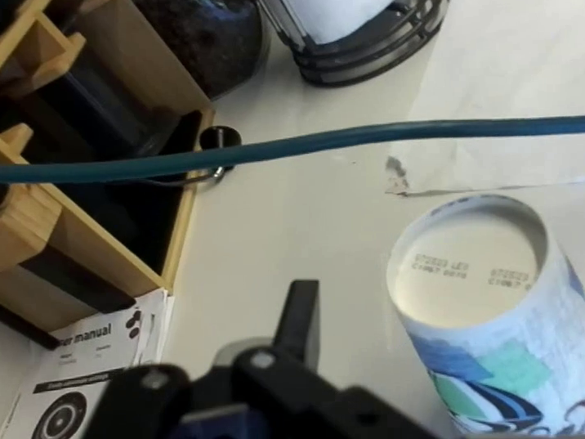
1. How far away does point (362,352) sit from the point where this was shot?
34.4 cm
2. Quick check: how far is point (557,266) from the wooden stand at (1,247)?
32.2 cm
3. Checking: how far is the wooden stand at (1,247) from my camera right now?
38.1 cm
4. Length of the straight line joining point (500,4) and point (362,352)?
34.8 cm
